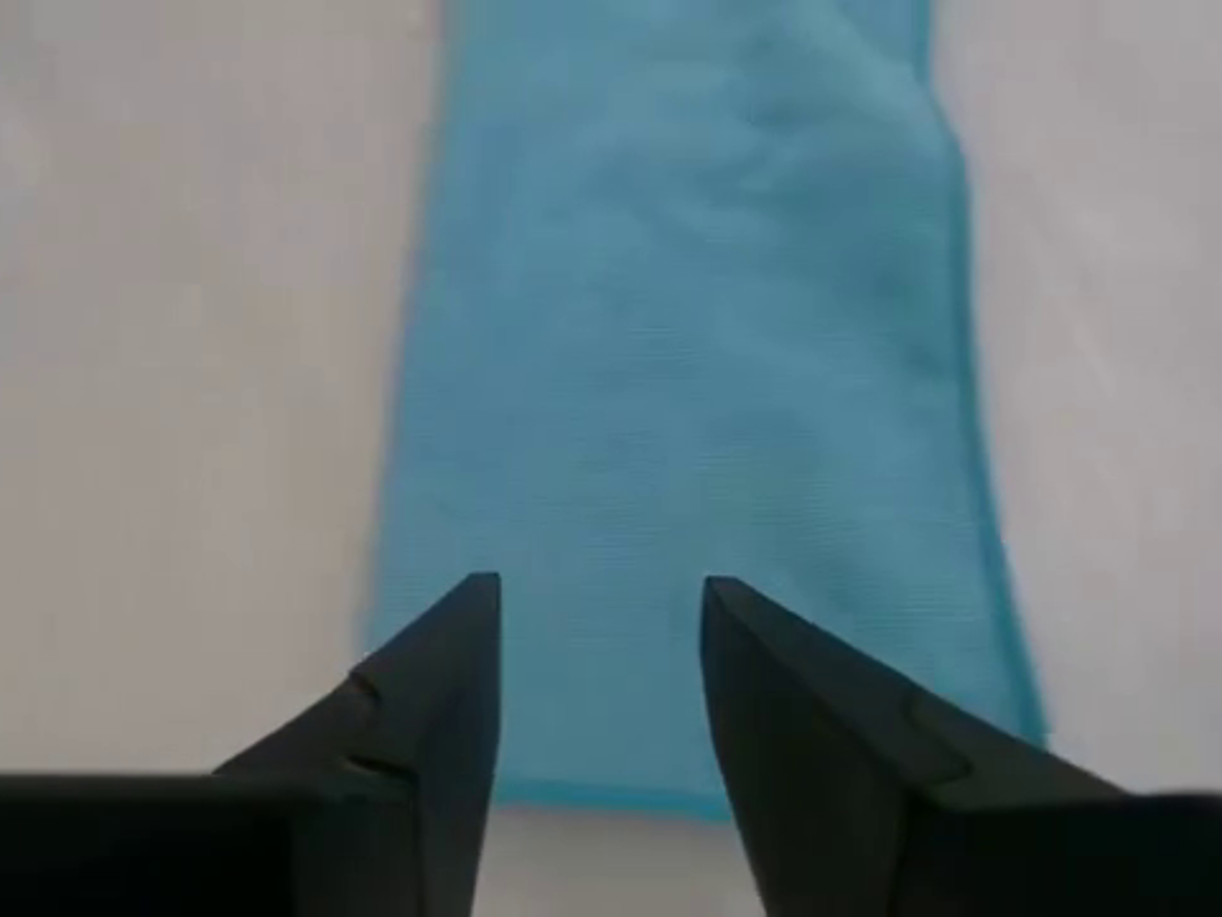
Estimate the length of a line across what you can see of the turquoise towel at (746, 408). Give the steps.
Real size ≈ 14.5 cm
Endpoints: (400, 408), (973, 408)
Size in pixels = 973 - 400 = 573 px
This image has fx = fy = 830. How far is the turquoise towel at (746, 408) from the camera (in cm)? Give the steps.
Distance from the camera = focal length * real size / size in pixels = 830 * 14.5 / 573 = 21.0 cm
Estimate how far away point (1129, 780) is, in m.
0.174
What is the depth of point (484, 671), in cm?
8.2
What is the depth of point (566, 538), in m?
0.203
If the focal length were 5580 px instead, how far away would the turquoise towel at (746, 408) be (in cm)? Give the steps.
Distance from the camera = focal length * real size / size in pixels = 5580 * 14.5 / 573 = 141.2 cm
